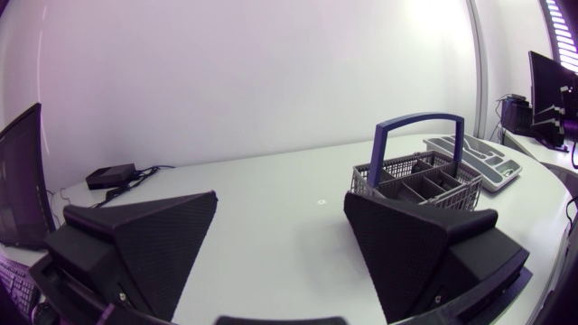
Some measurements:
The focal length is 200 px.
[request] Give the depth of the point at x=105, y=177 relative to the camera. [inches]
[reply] 22.9 in.
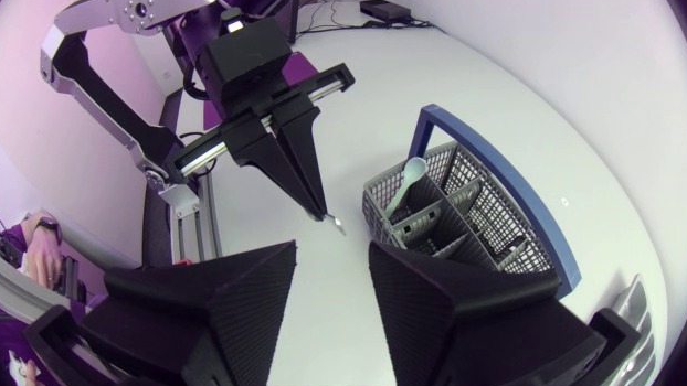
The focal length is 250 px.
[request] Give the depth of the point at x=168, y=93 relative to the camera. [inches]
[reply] 84.0 in.
